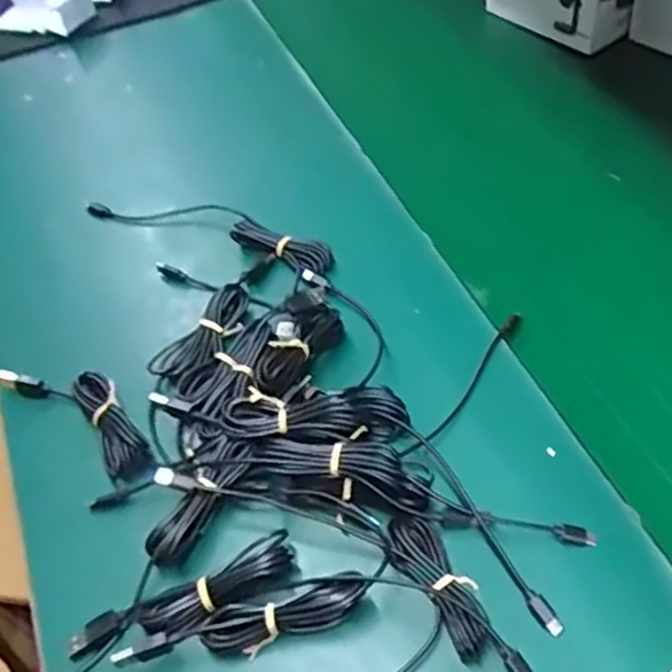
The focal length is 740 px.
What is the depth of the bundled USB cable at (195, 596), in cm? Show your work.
Edge pixels: (69, 658), (294, 551)
Physical span ≈ 14.5 cm
Span in pixels = √((294 - 69)² + (658 - 551)²) = 249 px
Distance from the camera = focal length · physical span / span in pixels = 740 · 14.5 / 249 = 43.1 cm
